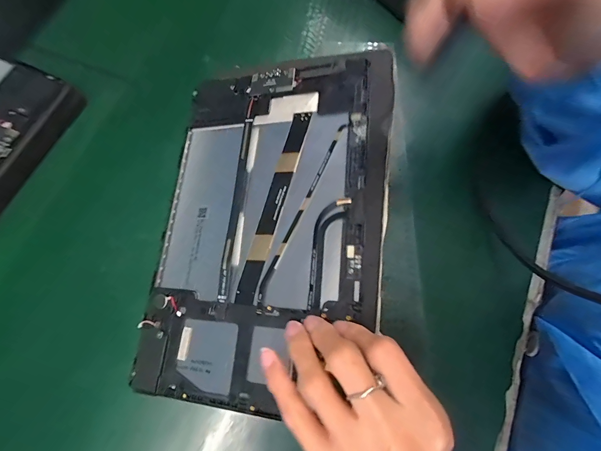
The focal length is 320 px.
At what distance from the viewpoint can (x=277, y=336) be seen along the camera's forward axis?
19.0cm

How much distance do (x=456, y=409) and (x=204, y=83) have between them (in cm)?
32.5

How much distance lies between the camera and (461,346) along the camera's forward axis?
24.3 centimetres

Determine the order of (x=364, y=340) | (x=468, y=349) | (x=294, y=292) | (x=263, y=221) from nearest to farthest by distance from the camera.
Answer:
1. (x=364, y=340)
2. (x=294, y=292)
3. (x=263, y=221)
4. (x=468, y=349)

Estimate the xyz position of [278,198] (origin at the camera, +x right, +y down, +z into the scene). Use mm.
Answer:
(-15, -19, 221)

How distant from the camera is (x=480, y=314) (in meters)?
0.245

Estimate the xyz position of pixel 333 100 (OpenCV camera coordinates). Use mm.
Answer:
(24, -91, 231)

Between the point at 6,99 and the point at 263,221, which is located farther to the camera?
the point at 6,99

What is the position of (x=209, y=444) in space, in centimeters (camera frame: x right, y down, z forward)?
(-6.2, 15.0, 21.7)

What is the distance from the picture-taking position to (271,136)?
0.241m

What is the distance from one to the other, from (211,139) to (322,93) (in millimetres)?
95

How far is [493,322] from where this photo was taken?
24.3 centimetres

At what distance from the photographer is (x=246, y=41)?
31.0cm

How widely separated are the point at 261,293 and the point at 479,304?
0.171m

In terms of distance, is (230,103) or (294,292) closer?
(294,292)

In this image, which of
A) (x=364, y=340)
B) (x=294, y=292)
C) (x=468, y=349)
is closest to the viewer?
(x=364, y=340)

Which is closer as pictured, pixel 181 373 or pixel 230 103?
pixel 181 373

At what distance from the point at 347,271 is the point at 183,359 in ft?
0.393

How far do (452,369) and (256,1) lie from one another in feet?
1.252

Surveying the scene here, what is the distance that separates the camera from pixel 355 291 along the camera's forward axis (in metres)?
0.186

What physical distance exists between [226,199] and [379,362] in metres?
0.151

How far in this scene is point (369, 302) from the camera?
0.601 ft

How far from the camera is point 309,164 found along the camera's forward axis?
222mm
